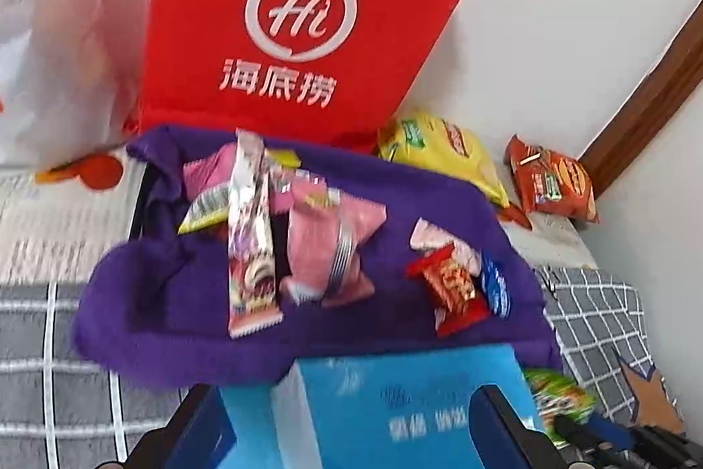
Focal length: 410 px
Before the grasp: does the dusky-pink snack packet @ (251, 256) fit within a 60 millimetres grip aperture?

Yes.

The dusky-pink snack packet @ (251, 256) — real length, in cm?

12.5 centimetres.

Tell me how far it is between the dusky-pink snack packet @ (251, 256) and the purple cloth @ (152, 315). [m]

0.072 metres.

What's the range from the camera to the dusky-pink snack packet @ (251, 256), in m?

0.242 metres.

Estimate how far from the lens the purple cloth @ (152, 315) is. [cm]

22.8 centimetres.

